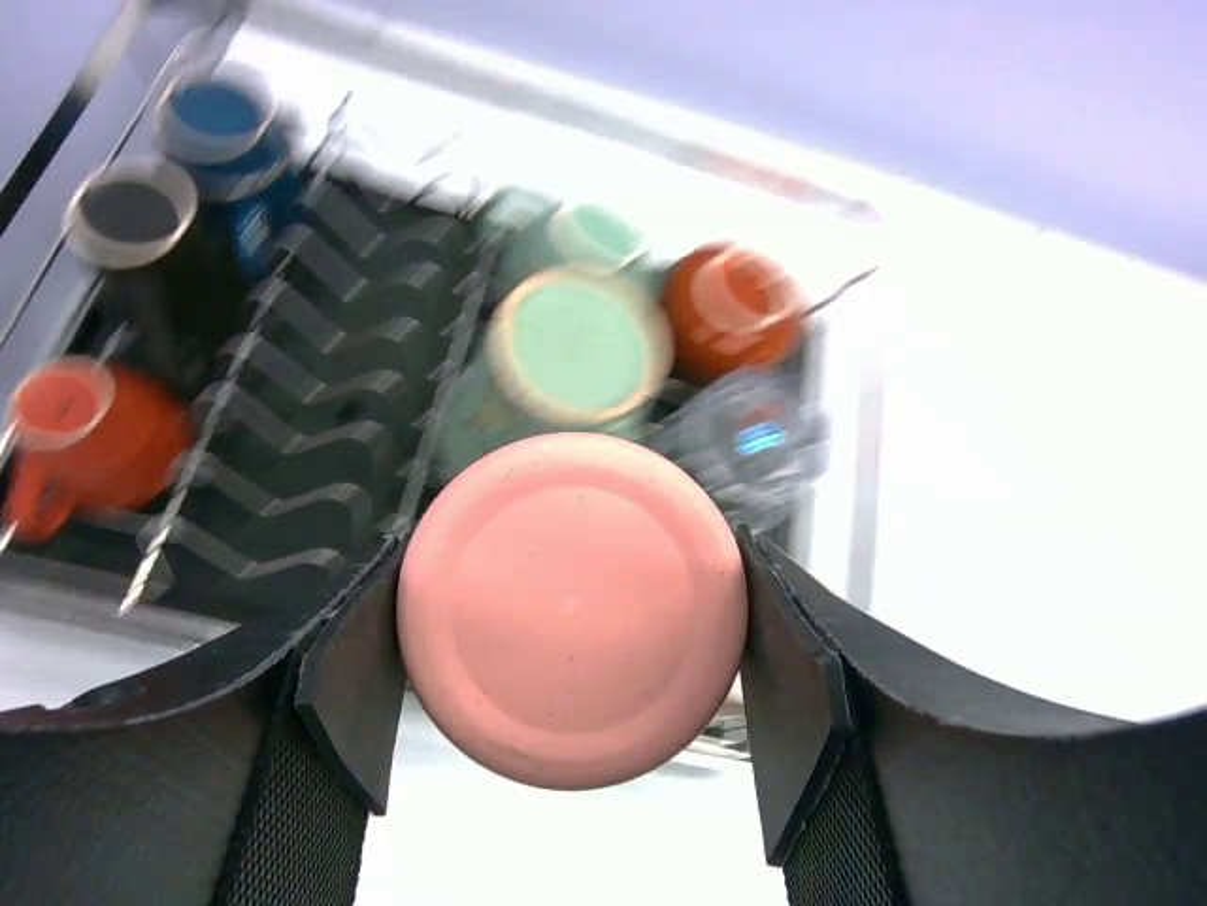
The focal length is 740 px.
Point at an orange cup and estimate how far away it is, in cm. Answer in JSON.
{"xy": [730, 312], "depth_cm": 39.5}
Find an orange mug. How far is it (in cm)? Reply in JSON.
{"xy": [91, 425], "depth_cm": 30.7}
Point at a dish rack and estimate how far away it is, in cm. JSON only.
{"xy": [302, 484], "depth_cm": 37.4}
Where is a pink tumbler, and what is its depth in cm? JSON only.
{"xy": [570, 606], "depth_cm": 12.0}
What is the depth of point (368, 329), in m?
0.424
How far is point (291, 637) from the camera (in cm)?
9.3
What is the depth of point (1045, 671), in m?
0.498
